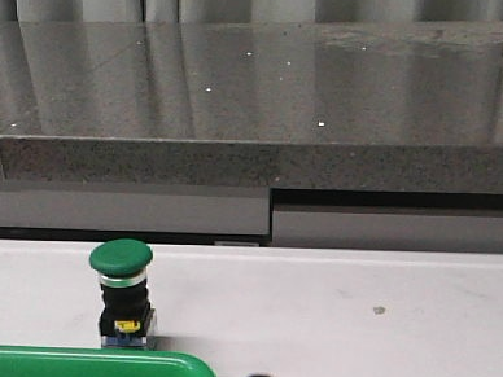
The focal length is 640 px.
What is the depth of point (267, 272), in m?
0.515
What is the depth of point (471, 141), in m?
0.491
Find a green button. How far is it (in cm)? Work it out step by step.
Location: (121, 289)
Endpoints: (120, 240), (122, 346)
Apparent size = √((122 - 120)² + (346 - 240)²) = 106 px
True size ≈ 6.6 cm
Depth = focal length × true size / apparent size = 640 × 6.6 / 106 = 39.8 cm
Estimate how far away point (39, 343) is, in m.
0.437
